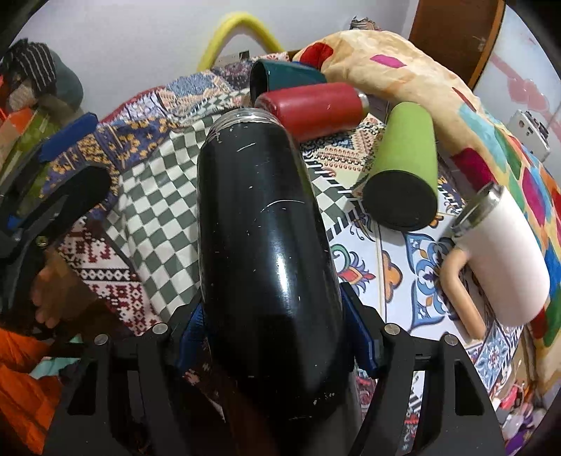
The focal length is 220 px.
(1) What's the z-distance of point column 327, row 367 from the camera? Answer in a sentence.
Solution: The distance from the camera to point column 327, row 367 is 2.5 in.
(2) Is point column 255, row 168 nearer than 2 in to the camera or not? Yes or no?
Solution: No.
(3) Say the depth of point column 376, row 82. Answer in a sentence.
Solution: Seen from the camera, point column 376, row 82 lies at a depth of 13.9 in.
